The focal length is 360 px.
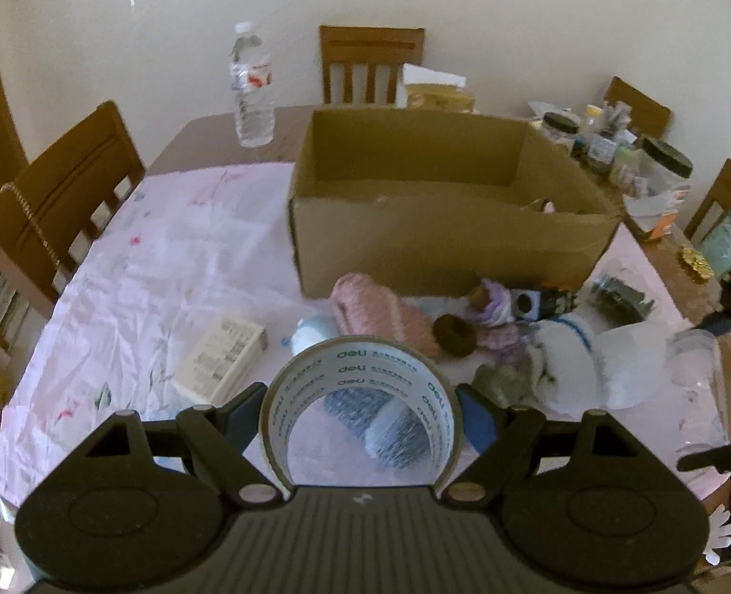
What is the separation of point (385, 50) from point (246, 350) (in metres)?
1.272

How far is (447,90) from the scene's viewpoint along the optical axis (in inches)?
22.28

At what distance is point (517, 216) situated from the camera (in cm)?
25.0

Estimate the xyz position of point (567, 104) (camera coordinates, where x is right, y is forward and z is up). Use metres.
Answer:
(0.904, 1.235, 0.868)

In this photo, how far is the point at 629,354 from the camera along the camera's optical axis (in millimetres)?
225

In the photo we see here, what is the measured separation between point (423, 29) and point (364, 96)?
363 mm

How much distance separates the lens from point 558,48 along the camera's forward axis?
1.046 metres

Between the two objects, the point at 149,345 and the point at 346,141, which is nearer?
the point at 149,345

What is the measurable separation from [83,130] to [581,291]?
30.60 inches

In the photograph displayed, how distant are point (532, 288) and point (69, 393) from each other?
0.455 m

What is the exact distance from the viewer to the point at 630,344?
0.226m

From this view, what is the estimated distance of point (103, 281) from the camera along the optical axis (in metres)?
0.325

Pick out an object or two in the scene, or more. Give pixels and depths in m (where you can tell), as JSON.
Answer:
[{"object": "small carton", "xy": [221, 360], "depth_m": 0.248}, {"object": "open cardboard box", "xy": [442, 236], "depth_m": 0.266}, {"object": "brown ring", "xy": [455, 336]}, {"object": "pink tablecloth", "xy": [151, 269], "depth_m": 0.340}, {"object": "water bottle", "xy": [252, 88]}]

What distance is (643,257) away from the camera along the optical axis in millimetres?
391

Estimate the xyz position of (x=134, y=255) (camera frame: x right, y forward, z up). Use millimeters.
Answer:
(-274, 355, 51)

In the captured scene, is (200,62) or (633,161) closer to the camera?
(633,161)

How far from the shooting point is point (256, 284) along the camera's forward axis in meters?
0.329

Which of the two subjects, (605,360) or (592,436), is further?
(605,360)
